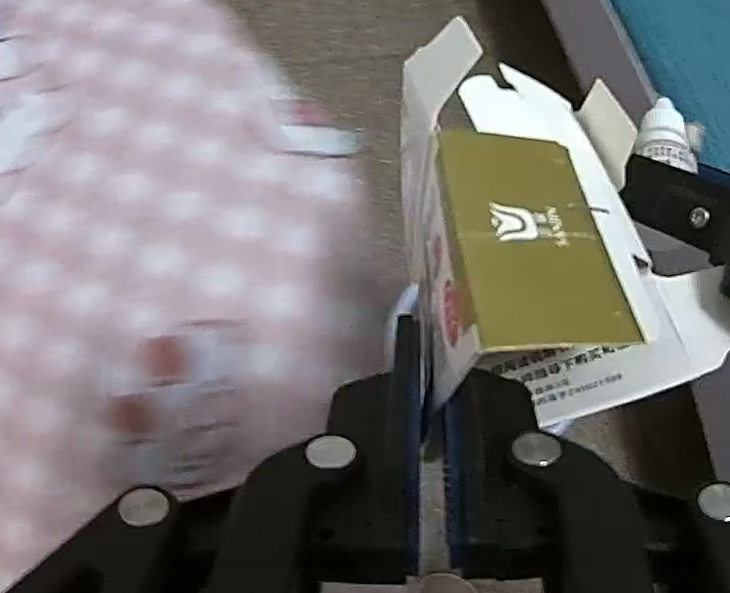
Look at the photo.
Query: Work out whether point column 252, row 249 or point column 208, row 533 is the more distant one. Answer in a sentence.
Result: Point column 252, row 249 is the more distant one.
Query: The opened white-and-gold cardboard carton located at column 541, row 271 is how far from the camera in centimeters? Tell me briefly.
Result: About 9.6 centimetres.
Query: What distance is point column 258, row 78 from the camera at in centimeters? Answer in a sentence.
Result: I'd say 24.2 centimetres.
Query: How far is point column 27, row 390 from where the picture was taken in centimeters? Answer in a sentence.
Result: That's 20.0 centimetres.
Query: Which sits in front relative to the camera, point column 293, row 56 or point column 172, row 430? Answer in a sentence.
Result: Point column 172, row 430 is in front.
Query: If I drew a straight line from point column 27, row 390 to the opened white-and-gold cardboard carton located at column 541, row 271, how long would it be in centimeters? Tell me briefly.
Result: ~19.2 centimetres
